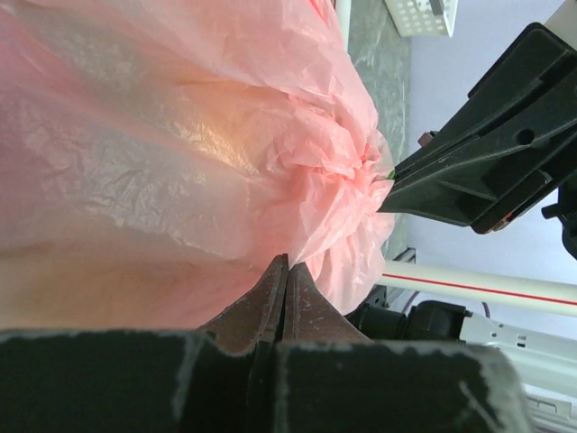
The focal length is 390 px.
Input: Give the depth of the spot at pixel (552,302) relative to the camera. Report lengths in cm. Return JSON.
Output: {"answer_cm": 29.0}
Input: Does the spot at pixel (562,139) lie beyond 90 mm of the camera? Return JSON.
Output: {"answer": true}
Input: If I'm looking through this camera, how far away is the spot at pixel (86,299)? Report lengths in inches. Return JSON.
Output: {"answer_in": 6.8}
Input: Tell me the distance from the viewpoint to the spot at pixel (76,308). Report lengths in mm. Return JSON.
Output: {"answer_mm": 173}
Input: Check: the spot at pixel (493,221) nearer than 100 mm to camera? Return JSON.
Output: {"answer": false}
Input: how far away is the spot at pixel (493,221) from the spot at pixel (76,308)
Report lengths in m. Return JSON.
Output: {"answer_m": 0.223}
